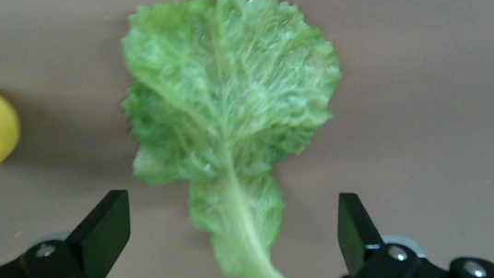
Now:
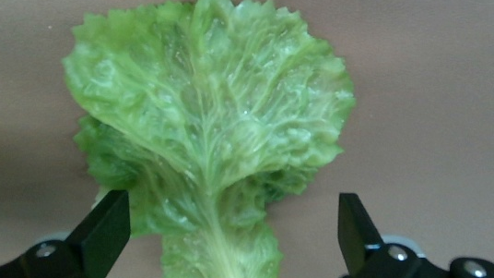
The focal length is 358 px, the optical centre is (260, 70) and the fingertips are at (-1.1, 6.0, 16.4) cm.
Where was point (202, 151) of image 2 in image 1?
[221, 112]
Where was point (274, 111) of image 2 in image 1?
[277, 82]
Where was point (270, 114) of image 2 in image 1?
[274, 85]
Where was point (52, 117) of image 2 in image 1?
[105, 88]
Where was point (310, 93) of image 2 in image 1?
[305, 69]
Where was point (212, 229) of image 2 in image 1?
[229, 176]
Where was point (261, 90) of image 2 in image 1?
[267, 66]
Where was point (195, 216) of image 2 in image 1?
[216, 164]
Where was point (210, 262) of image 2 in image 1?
[227, 204]
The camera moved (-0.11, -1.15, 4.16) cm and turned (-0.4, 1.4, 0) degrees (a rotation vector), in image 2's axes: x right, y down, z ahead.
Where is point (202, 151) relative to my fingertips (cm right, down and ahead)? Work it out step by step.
Match in image 1: (221, 112)
Lens distortion: small
Without the rotation = (221, 112) rotated by (0.4, -1.4, 0) degrees = (212, 110)
Parallax in y = 110 - 151 = -41 px
Pixels from centre = 110 - 70 = 40 px
Depth = (focal length × move down - pixels from centre × move ahead) / parallax = (358 × (-1.15) - 40 × 4.16) / (-41) = (-411.7 - 166.4) / (-41) = -578.1 / (-41) = 14.1 cm
Right of the camera = (x - centre x) × depth / focal length = (202 - 260) × 14.1 / 358 = -2.3 cm
Down from the camera = (y - centre y) × depth / focal length = (151 - 70) × 14.1 / 358 = 3.2 cm
Offset = (right, down, depth) - fingertips = (-2.3, 3.2, 14.1) - (-1.1, 6.0, 16.4) = (-1.2, -2.8, -2.3) cm
Between the fingers? no
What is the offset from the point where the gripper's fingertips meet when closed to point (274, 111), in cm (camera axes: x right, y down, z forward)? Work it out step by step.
Match in image 1: (277, 82)
Lens distortion: small
Without the rotation = (277, 82) rotated by (0.4, -1.4, 0) degrees = (268, 79)
Parallax in y = 79 - 111 = -32 px
Pixels from centre = 79 - 70 = 9 px
Depth = (focal length × move down - pixels from centre × move ahead) / parallax = (358 × (-1.15) - 9 × 4.16) / (-32) = (-411.7 - 37.44) / (-32) = -449.14 / (-32) = 14.0 cm
Right of the camera = (x - centre x) × depth / focal length = (274 - 260) × 14.0 / 358 = 0.5 cm
Down from the camera = (y - centre y) × depth / focal length = (111 - 70) × 14.0 / 358 = 1.6 cm
Offset = (right, down, depth) - fingertips = (0.5, 1.6, 14.0) - (-1.1, 6.0, 16.4) = (1.6, -4.4, -2.4) cm
Between the fingers? no
